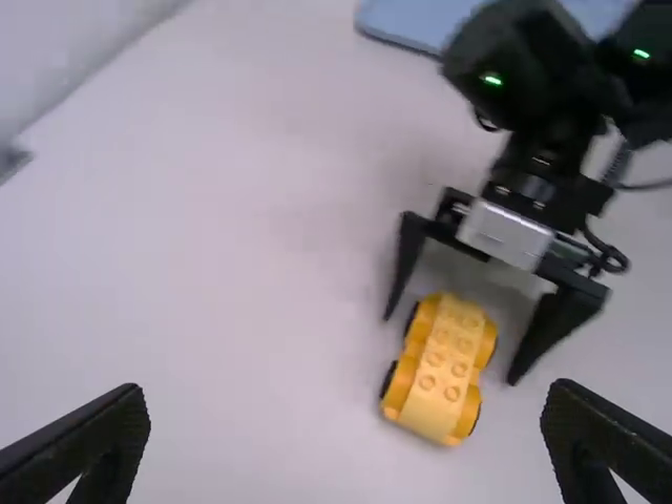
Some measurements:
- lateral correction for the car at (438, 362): Right.
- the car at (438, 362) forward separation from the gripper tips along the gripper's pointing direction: 12.9 cm.
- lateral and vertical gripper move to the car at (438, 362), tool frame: 5.7 cm right and 9.9 cm down.
